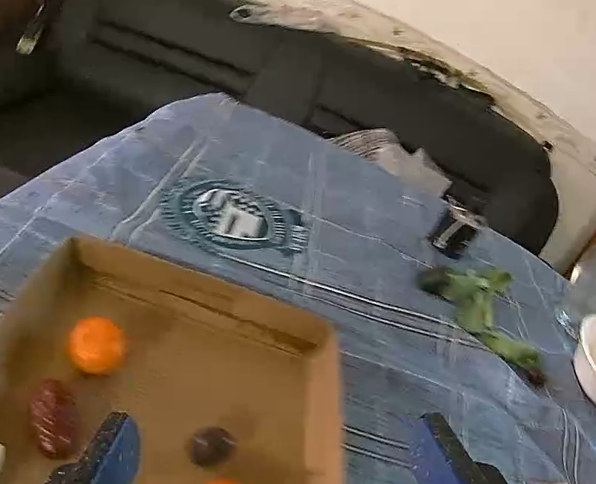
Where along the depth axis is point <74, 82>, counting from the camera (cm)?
135
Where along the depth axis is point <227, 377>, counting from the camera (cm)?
30
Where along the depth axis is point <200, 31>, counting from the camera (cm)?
134
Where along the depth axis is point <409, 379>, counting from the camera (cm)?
37
